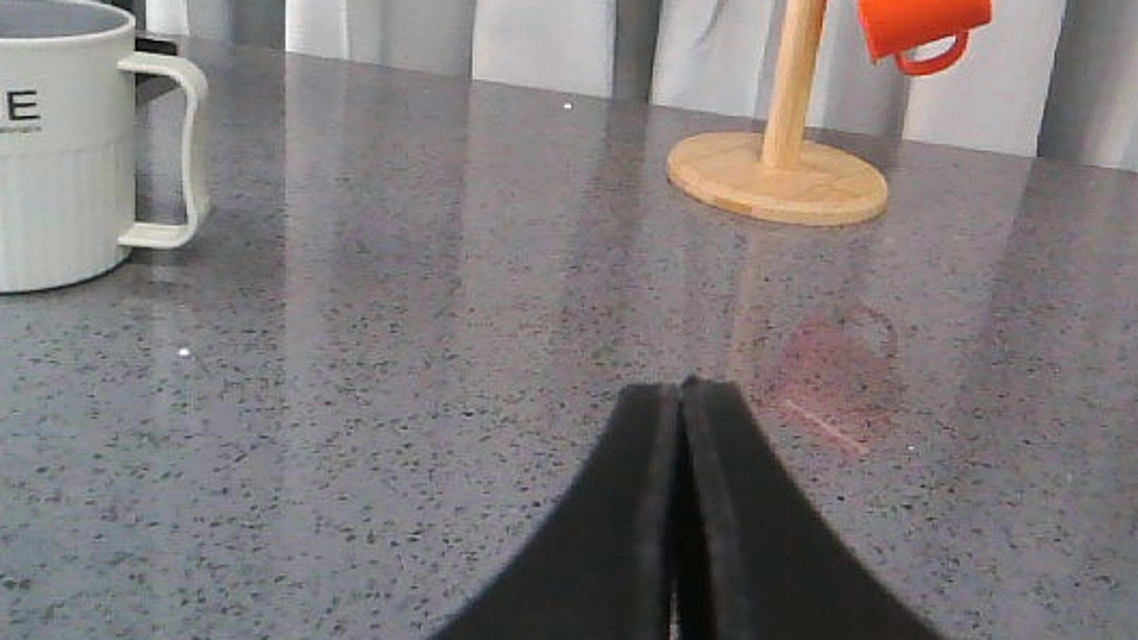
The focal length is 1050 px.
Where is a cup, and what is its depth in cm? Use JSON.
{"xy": [69, 63], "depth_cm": 37.7}
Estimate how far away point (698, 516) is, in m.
0.088
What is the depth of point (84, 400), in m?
0.342
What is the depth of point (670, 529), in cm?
8.9
